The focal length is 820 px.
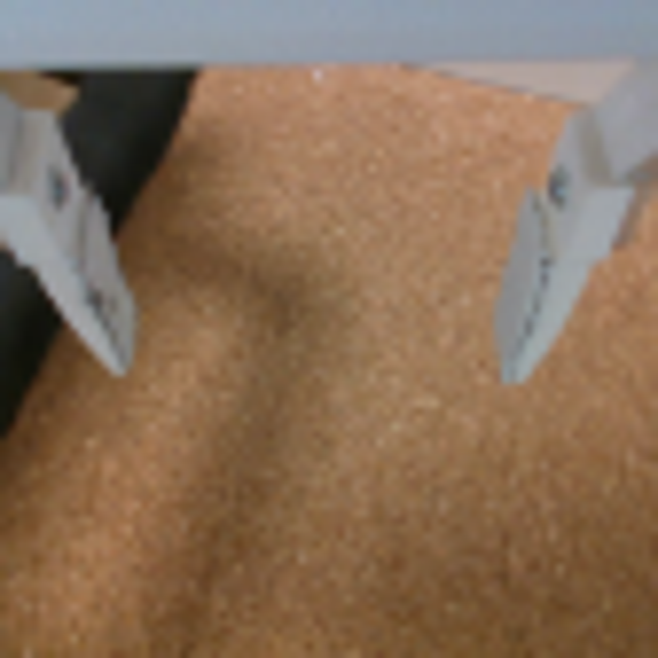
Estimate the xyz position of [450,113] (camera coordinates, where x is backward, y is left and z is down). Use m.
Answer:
(-0.442, -0.061, -0.116)

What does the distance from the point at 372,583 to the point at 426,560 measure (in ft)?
0.079

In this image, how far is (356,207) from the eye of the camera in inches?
16.37

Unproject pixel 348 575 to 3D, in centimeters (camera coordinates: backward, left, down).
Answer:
(-33.0, -0.5, 9.8)

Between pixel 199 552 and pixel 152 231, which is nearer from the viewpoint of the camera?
pixel 199 552

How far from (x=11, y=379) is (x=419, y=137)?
28.6 centimetres

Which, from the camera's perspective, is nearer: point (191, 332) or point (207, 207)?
point (191, 332)

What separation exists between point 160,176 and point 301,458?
0.172 meters

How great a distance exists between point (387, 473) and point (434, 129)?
0.192m

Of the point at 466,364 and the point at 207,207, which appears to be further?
the point at 207,207

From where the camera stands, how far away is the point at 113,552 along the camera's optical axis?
0.337m

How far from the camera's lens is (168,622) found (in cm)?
32.4

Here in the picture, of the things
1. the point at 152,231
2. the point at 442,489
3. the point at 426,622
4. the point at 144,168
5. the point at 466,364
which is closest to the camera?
the point at 144,168

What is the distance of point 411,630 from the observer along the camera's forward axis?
12.59 inches

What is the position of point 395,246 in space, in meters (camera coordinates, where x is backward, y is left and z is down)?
(-0.404, -0.029, -0.041)

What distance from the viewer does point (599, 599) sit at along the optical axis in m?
0.323

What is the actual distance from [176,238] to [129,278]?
3.1 cm

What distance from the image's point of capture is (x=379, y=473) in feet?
1.147

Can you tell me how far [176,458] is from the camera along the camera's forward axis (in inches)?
13.99

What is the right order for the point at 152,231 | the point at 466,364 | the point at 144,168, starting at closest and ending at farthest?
the point at 144,168
the point at 466,364
the point at 152,231

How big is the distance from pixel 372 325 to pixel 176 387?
0.308 ft

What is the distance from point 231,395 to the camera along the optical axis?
369mm

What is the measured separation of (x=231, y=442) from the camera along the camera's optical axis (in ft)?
1.175
